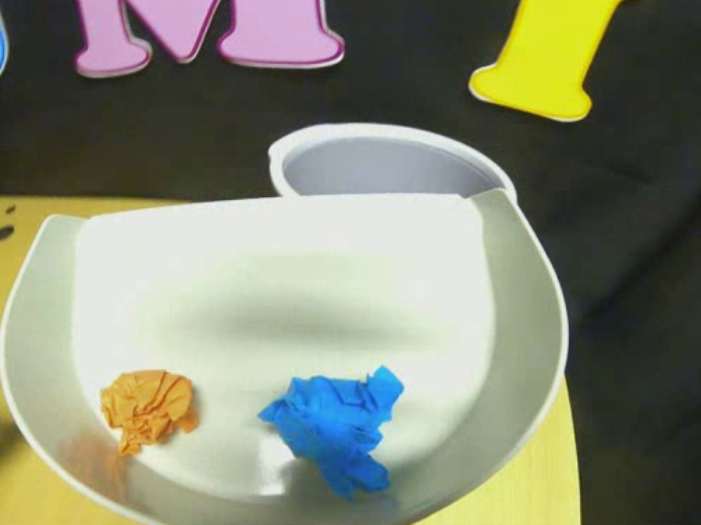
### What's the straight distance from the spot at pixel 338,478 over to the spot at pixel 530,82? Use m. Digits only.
0.503

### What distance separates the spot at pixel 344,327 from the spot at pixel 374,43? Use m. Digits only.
0.419

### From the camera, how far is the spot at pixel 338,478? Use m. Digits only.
0.132

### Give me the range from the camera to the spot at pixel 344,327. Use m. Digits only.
0.169

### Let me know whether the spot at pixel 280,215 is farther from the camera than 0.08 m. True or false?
True.

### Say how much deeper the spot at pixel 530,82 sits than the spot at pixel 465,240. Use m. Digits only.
0.257

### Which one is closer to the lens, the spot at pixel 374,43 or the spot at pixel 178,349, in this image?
spot at pixel 178,349

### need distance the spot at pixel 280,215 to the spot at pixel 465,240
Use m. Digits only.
0.082

